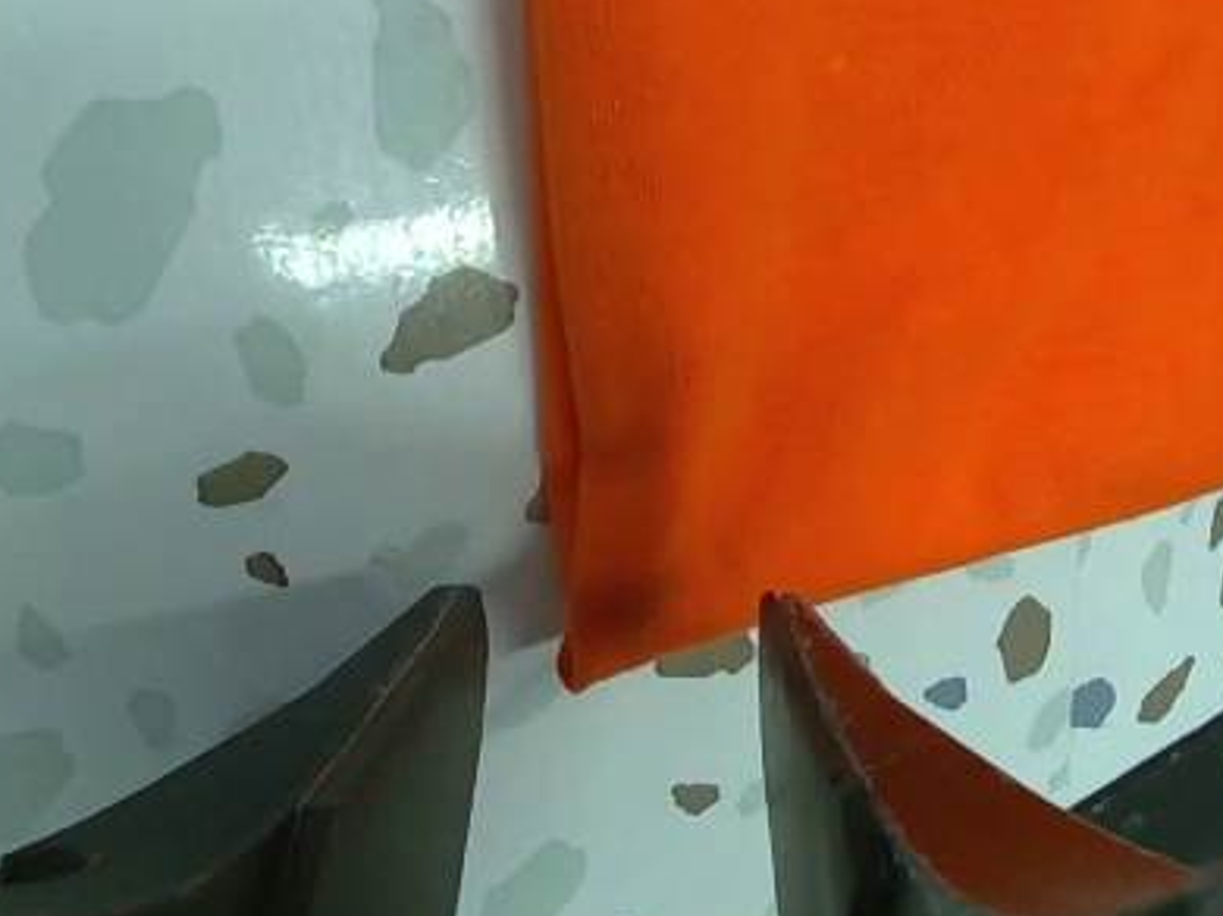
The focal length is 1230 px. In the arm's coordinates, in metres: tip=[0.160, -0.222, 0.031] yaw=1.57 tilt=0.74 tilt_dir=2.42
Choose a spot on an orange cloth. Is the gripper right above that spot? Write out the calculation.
Orange cloth: at (1036, 26)
Spot straight below the gripper: (552, 559)
Error right in the picture ≈ 0.078 m
Error up in the picture ≈ 0.069 m
Picture right, in the arm's axes = (cos(yaw), sin(yaw)) = (cos(1.57), sin(1.57)) = (0.001, 1.000)
Picture up, in the arm's axes = (-sin(yaw), cos(yaw)) = (-1.000, 0.001)
Move = error right × picture right + error up × picture up = 0.078 × (0.001, 1.000) + 0.069 × (-1.000, 0.001) = (-0.069, 0.078) m
New position = tip + move = (0.160, -0.222) + (-0.069, 0.078) = (0.091, -0.144) m
Distance to move = √((-0.069)² + 0.078²) = 0.104 m
Lined up (within 0.02 m)? 0.104 ≥ 0.02, so no
